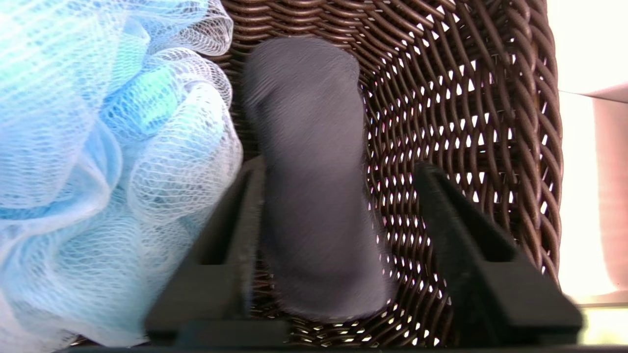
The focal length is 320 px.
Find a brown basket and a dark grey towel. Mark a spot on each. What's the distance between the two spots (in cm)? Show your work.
Brown basket: pixel (454, 55), depth ≈ 14.0 cm
Dark grey towel: pixel (341, 250), depth ≈ 13.6 cm
Gap across the image ≈ 10.0 cm
Depth gap = 14.0 - 13.6 = 0.4 cm
Straight-line distance = sqrt(gap across the image^2 + depth gap^2) = sqrt(10.0^2 + 0.4^2) = 10.0 cm
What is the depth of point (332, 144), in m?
0.138
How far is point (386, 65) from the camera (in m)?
0.176
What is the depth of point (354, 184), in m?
0.141
